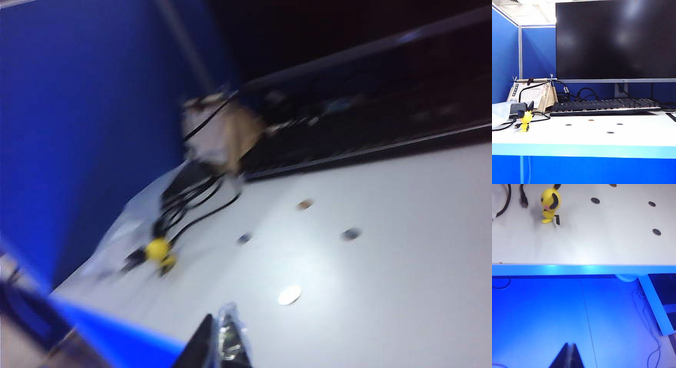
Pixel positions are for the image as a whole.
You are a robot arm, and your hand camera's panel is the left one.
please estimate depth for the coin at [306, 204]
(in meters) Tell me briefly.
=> From the viewpoint of this photo, the coin at [306, 204] is 0.493 meters away.
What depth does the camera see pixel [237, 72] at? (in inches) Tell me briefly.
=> Relative to the camera, pixel [237, 72] sits at a depth of 26.4 inches.
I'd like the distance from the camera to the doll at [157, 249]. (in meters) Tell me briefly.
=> From where the picture was taken, the doll at [157, 249] is about 0.481 meters away.
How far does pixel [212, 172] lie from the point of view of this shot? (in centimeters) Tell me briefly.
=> Pixel [212, 172] appears at a camera distance of 71.8 centimeters.
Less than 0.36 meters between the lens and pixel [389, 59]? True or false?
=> false
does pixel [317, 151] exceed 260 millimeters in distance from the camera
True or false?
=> true
